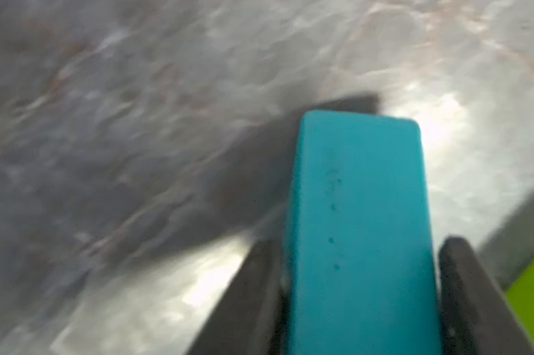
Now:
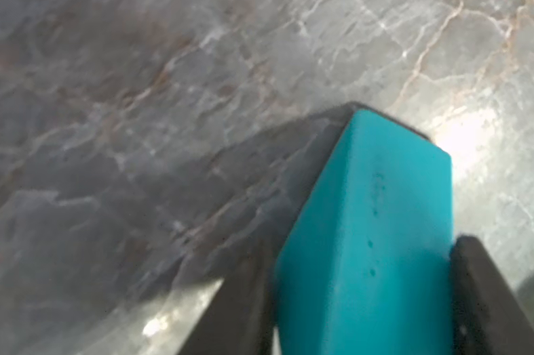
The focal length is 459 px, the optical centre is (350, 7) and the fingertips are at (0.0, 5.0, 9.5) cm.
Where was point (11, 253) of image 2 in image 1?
out of view
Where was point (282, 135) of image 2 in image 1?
[195, 138]
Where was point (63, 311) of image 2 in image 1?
out of view
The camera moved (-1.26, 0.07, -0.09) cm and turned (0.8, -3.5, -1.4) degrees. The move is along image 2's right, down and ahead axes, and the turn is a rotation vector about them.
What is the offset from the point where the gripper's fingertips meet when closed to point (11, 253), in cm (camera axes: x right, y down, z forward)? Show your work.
Same point in image 1: out of view, so can't triangulate
Estimated depth ~ 8.1 cm
Right of the camera ~ -6.0 cm
Down from the camera ~ 4.1 cm
From the fingertips = (right, down, depth) - fingertips = (-6.0, 4.1, 8.1) - (0.0, 5.0, 9.5) = (-6.0, -0.9, -1.4) cm
Between the fingers? no
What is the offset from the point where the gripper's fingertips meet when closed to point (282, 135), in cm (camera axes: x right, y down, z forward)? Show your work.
Same point in image 1: (195, 138)
Lens distortion: small
Without the rotation = (195, 138) rotated by (-0.8, 3.5, 1.4) degrees = (222, 139)
Shift in x = 222 - 282 = -60 px
Pixels from centre = 222 - 350 = -128 px
Depth = (focal length * move right - pixels from centre * move ahead) / shift = (459 * (-1.26) - (-128) * (-0.09)) / (-60) = (-578.34 - 11.52) / (-60) = -589.86 / (-60) = 9.8 cm
Right of the camera = (x - centre x) * depth / focal length = (282 - 350) * 9.8 / 459 = -1.5 cm
Down from the camera = (y - centre y) * depth / focal length = (135 - 7) * 9.8 / 459 = 2.7 cm
From the fingertips = (right, down, depth) - fingertips = (-1.5, 2.7, 9.8) - (0.0, 5.0, 9.5) = (-1.5, -2.3, 0.3) cm
Between the fingers? no
